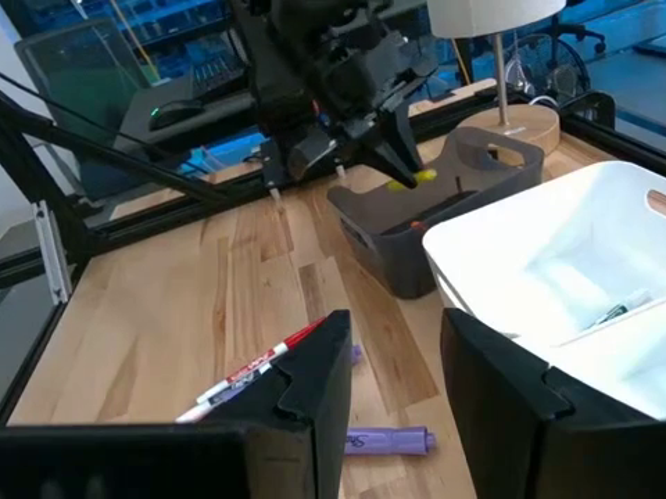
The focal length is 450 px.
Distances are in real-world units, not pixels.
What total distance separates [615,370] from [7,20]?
358.3 cm

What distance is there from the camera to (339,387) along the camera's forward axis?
83 mm

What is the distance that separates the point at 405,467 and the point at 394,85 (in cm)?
33.7

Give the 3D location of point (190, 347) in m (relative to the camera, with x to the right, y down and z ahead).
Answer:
(-0.145, 0.100, 0.471)

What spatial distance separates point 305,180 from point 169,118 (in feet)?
1.516

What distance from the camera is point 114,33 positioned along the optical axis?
2466 millimetres

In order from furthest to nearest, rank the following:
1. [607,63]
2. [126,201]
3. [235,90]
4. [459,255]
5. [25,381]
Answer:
[607,63] > [235,90] > [126,201] > [25,381] > [459,255]

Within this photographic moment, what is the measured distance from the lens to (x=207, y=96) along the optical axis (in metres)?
1.046

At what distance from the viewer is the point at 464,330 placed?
89 millimetres

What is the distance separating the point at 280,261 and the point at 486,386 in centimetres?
48.6

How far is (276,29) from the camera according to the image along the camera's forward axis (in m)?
0.397

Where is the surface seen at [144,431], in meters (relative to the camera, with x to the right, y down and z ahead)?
(-0.015, 0.015, 0.037)

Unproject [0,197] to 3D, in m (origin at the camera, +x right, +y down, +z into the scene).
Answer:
(-2.221, -0.348, 3.124)

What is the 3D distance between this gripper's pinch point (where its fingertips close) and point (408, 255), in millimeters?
292

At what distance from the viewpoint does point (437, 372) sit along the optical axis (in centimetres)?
35.3

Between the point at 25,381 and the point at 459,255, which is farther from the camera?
the point at 25,381

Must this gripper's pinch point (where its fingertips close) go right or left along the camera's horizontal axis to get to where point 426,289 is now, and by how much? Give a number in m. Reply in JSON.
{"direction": "right", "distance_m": 0.073}

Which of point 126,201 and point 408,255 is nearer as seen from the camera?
point 408,255

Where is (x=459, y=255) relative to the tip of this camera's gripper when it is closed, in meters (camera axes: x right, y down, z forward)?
(0.094, -0.013, 0.278)

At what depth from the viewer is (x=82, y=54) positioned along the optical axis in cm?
240.0

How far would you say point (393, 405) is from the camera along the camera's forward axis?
1.122 ft

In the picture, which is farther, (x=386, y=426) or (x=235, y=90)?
(x=235, y=90)

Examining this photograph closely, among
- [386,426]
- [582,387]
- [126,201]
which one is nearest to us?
[582,387]

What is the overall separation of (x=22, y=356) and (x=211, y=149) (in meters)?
0.571

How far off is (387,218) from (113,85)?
2.497 metres

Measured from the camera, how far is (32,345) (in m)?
0.559

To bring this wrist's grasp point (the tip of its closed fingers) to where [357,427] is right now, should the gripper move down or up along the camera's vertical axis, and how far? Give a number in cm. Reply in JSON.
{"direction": "down", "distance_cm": 11.5}
